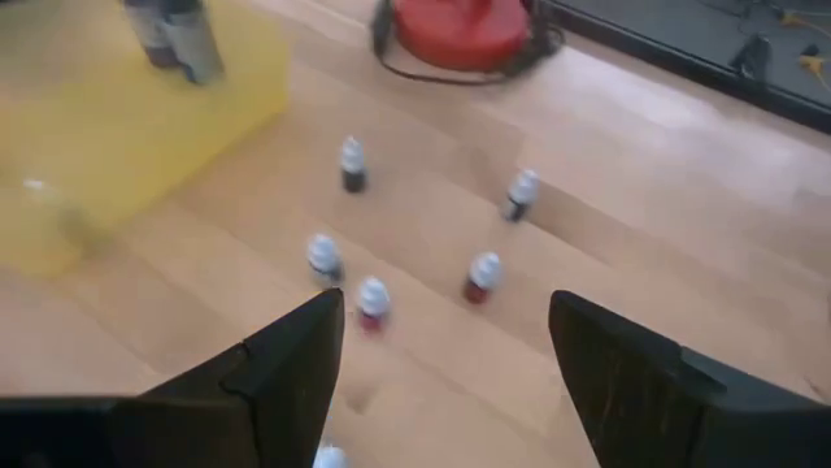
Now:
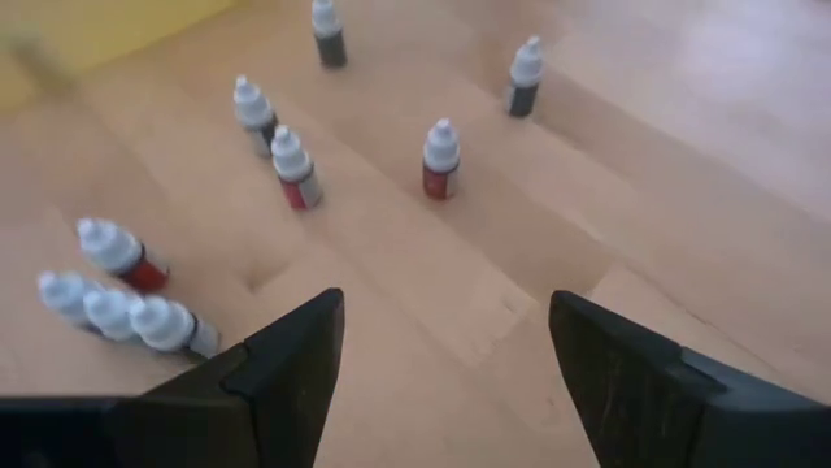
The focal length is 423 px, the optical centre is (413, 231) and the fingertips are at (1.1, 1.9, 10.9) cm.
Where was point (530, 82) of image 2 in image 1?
[528, 200]
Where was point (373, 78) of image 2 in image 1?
[392, 198]
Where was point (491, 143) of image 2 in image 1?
[500, 245]
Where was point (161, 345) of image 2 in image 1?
out of view
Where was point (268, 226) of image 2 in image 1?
[351, 351]
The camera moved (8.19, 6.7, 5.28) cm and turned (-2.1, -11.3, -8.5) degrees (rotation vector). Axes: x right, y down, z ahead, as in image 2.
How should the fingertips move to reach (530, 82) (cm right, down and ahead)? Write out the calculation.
In image 1: (528, 200)
Lens distortion: small
With the camera's turn undone = (528, 200) rotated by (2.1, 11.3, 8.5) degrees = (629, 207)
Parallax in y = 207 - 82 = 125 px
Pixels from centre = 207 - 231 = -24 px
Depth = (focal length × move down - pixels from centre × move ahead) / parallax = (423 × 6.7 - (-24) × 5.28) / 125 = (2834.1 - (-126.72)) / 125 = 2960.82 / 125 = 23.7 cm
Right of the camera = (x - centre x) × depth / focal length = (530 - 413) × 23.7 / 423 = 6.6 cm
Down from the camera = (y - centre y) × depth / focal length = (82 - 231) × 23.7 / 423 = -8.3 cm
From the fingertips = (right, down, depth) - fingertips = (6.6, -8.3, 23.7) - (1.1, 1.9, 10.9) = (5.5, -10.2, 12.8) cm
Between the fingers? no
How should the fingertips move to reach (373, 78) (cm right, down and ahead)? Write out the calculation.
In image 1: (392, 198)
Lens distortion: small
With the camera's turn undone = (392, 198) rotated by (2.1, 11.3, 8.5) degrees = (482, 185)
Parallax in x = 482 - 373 = 109 px
Pixels from centre = 482 - 413 = 69 px
Depth = (focal length × move right - pixels from centre × move ahead) / parallax = (423 × 8.19 - 69 × 5.28) / 109 = (3464.37 - 364.32) / 109 = 3100.05 / 109 = 28.4 cm
Right of the camera = (x - centre x) × depth / focal length = (373 - 413) × 28.4 / 423 = -2.7 cm
Down from the camera = (y - centre y) × depth / focal length = (78 - 231) × 28.4 / 423 = -10.3 cm
From the fingertips = (right, down, depth) - fingertips = (-2.7, -10.3, 28.4) - (1.1, 1.9, 10.9) = (-3.8, -12.2, 17.5) cm
Between the fingers? no
